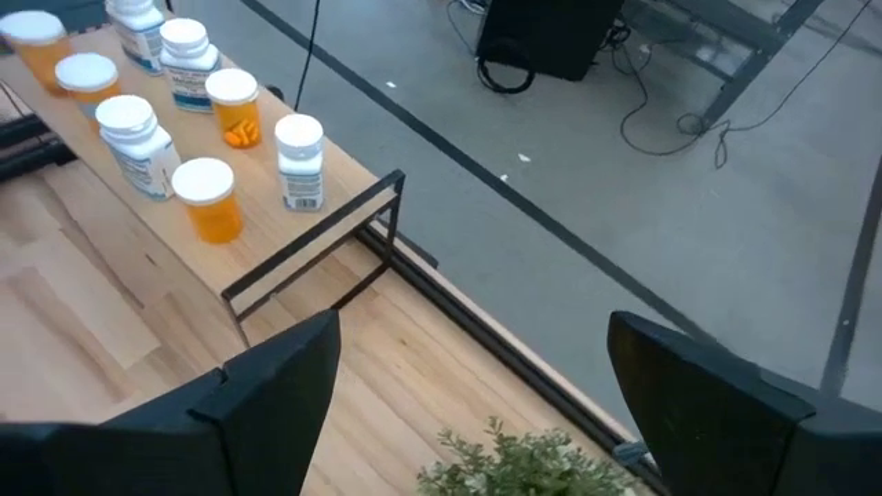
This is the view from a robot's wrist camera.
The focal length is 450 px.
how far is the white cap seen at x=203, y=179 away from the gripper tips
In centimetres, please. Looks like 32.3 centimetres.
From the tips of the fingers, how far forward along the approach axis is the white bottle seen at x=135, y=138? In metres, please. 0.270 metres more.
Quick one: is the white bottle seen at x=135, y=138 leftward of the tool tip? Yes.
